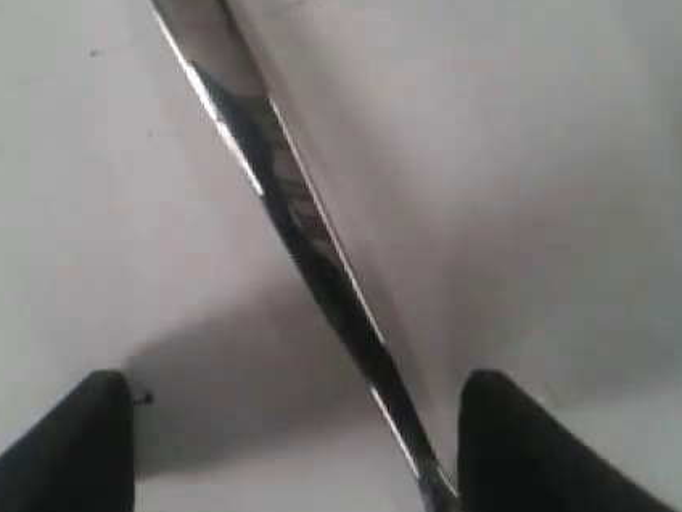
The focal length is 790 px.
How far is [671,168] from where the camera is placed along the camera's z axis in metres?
0.140

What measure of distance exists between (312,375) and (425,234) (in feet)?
0.098

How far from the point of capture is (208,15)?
0.116 metres

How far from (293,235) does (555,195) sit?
4.5 centimetres

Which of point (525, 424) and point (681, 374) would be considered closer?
point (525, 424)

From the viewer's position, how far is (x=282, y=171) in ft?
0.401

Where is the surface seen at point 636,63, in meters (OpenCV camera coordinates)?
(0.049, -0.032, 0.135)

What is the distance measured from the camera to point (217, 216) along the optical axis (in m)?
0.123

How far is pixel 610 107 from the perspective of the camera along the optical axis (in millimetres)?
135

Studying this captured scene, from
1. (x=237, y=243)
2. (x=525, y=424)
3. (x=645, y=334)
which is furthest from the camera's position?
(x=645, y=334)

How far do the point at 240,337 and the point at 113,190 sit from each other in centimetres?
3.1

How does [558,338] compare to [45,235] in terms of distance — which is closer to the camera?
[45,235]

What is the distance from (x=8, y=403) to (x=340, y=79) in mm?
72

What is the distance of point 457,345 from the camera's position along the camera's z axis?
0.449 feet

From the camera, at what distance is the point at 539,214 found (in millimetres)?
136

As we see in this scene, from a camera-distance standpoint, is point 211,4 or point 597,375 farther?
point 597,375

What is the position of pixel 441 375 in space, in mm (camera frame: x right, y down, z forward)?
(17, 20, 137)

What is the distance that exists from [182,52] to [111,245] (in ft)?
0.103

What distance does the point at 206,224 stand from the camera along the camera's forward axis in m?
0.123

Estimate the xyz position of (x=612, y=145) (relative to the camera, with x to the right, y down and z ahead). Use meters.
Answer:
(0.045, -0.019, 0.136)

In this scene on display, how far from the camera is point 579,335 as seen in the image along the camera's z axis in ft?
0.465

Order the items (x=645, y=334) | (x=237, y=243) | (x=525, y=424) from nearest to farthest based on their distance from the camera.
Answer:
(x=525, y=424) < (x=237, y=243) < (x=645, y=334)
